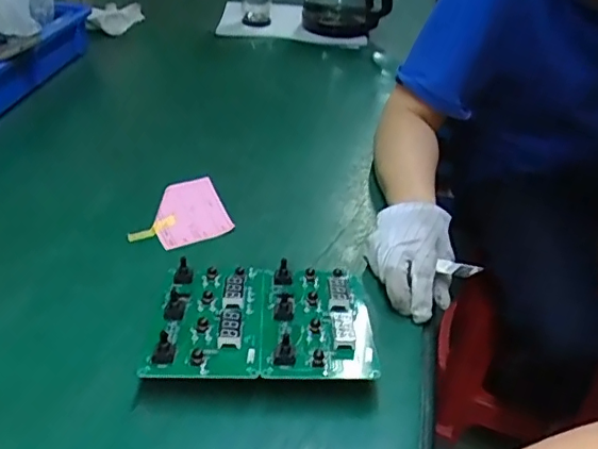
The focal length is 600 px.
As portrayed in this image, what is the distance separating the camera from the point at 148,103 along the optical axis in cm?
139.8

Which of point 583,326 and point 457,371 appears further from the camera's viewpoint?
point 457,371

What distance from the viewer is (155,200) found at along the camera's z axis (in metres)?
0.757

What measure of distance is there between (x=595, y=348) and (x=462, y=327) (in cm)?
36.5

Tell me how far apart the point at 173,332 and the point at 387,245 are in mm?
231

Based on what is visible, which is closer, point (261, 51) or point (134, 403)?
point (134, 403)

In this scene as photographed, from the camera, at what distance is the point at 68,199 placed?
872mm

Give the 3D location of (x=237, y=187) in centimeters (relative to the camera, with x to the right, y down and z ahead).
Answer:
(-8.2, -4.9, 79.7)

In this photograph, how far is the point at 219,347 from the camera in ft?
1.690

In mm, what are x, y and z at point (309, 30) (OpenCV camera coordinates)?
(22, -421, 1297)

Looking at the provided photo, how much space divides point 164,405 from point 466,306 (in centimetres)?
93.8

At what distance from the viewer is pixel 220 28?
1.261m

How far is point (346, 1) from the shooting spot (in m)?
1.329

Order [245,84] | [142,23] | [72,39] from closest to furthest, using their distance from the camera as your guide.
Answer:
[72,39] → [245,84] → [142,23]

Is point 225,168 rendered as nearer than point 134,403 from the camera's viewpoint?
No

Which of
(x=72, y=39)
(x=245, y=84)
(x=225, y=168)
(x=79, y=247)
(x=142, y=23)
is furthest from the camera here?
(x=142, y=23)

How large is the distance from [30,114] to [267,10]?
57.1 cm

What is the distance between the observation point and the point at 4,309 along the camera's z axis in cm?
60.1

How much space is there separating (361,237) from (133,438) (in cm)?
34.1

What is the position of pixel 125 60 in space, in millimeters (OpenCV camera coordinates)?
(-379, -358, 1304)

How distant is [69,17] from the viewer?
110.3 cm

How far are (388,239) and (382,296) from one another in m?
0.059

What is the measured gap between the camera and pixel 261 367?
503 millimetres
